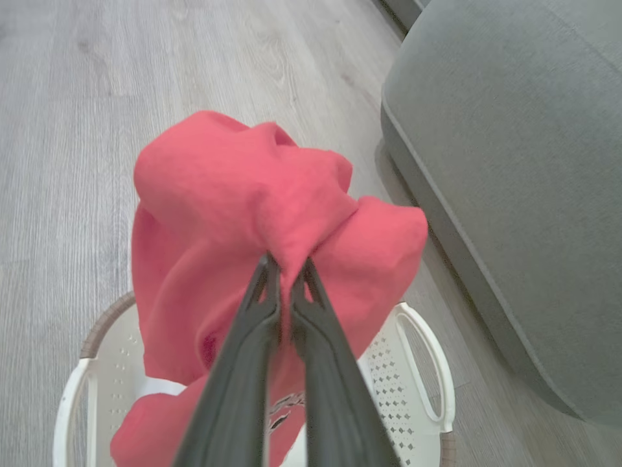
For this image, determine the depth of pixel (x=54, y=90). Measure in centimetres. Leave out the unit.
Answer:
53.5
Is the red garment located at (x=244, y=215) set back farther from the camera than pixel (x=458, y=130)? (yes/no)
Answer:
no
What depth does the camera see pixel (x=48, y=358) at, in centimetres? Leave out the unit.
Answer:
35.8
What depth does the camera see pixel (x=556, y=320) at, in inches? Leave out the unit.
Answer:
13.3
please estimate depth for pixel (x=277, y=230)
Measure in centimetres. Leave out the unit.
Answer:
9.5
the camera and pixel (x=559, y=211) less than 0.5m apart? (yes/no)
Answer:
yes
